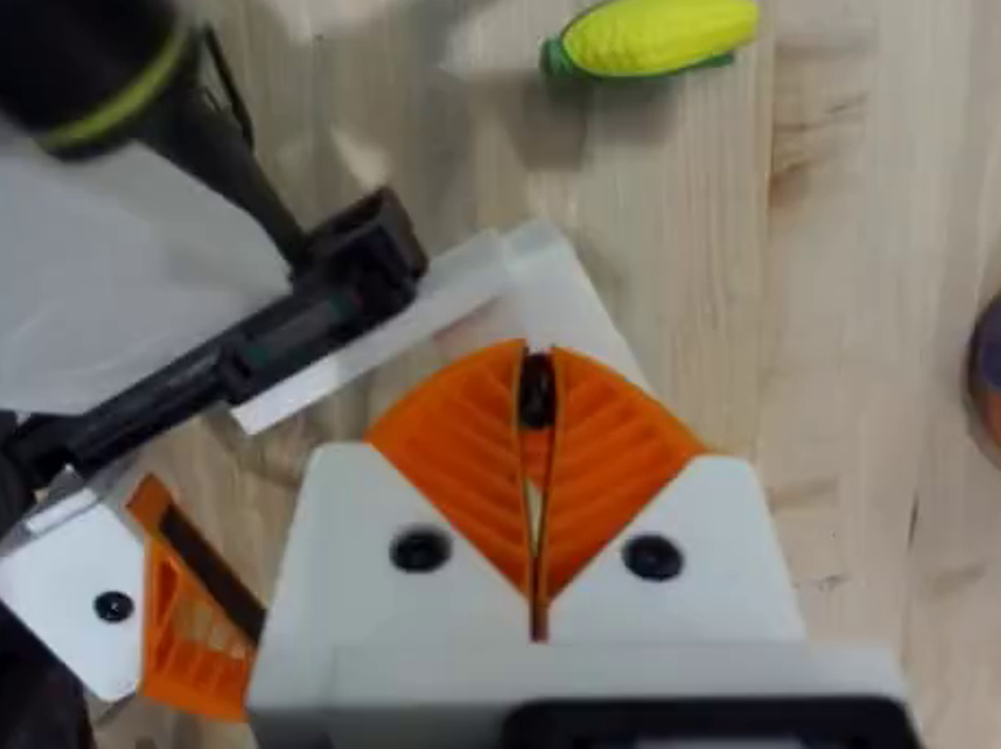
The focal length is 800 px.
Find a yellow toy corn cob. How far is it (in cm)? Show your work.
Position in the image: (654, 31)
Edge pixels: (542, 47), (757, 21)
Apparent span = sqrt((757 - 542)^2 + (47 - 21)^2) = 217 px
Physical span: about 9.0 cm
Depth = focal length * physical span / apparent span = 800 * 9.0 / 217 = 33.2 cm
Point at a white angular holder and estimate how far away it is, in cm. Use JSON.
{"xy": [514, 280], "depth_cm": 18.9}
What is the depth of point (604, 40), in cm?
32.2
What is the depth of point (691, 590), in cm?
13.0
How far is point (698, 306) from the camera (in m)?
0.391
